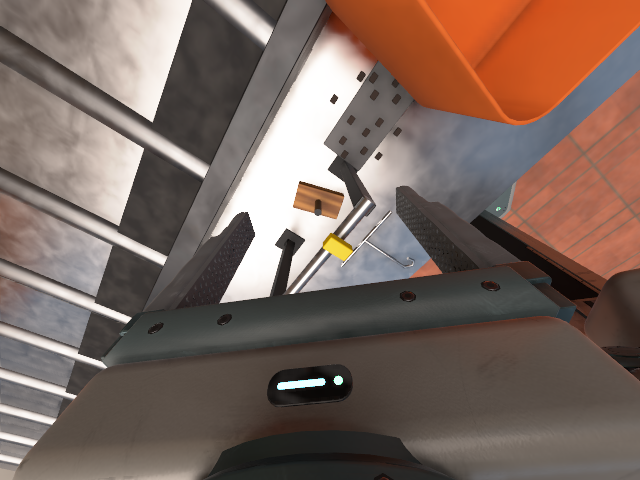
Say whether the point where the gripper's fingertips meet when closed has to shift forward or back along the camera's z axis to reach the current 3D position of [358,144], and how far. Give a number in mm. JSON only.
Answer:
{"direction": "forward", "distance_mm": 292}

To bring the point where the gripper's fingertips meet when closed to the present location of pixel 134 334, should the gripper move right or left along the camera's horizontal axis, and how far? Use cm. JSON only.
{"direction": "left", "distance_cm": 6.3}

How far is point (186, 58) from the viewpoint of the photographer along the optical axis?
0.426 metres

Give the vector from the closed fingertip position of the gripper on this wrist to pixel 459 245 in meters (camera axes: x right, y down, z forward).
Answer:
(0.063, 0.027, -0.099)

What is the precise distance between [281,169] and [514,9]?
1.565 ft

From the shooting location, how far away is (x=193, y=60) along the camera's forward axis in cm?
42.8

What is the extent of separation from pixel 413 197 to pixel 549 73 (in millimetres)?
308

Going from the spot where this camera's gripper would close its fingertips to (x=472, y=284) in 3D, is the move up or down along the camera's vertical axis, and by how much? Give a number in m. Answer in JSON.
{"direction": "down", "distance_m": 0.038}

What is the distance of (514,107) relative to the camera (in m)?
0.308

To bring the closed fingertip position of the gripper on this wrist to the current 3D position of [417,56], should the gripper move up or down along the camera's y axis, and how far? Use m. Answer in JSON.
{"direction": "up", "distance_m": 0.196}

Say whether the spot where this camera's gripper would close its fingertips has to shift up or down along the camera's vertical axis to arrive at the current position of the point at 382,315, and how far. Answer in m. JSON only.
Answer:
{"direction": "down", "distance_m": 0.046}

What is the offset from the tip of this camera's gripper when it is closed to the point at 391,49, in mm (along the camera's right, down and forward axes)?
(94, -231, 106)

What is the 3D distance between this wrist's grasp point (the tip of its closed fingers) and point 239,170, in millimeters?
311

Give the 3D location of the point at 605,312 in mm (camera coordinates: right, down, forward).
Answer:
(571, 145, 466)

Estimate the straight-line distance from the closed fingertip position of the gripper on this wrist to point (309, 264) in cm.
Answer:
14.9

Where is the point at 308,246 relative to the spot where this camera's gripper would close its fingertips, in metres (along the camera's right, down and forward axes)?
(-0.033, 0.042, 0.425)

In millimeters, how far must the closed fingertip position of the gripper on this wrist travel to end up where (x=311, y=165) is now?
355

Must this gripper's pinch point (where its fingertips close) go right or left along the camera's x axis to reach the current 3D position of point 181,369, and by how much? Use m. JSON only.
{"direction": "left", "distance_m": 0.038}

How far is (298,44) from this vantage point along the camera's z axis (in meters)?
0.358

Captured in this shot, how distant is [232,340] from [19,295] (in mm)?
1117
